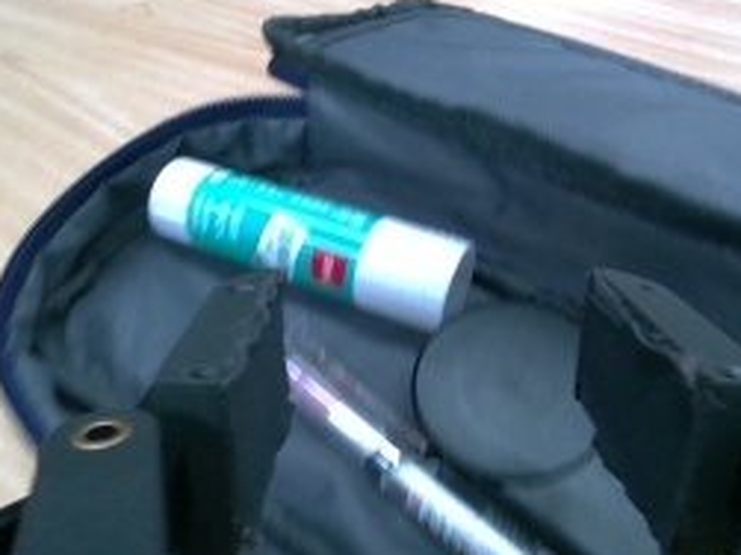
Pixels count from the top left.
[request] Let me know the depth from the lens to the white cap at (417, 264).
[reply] 166 mm
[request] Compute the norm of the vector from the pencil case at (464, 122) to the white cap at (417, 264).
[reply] 40 mm
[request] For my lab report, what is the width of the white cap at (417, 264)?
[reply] 30 mm
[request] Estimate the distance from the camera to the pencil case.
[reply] 170 mm
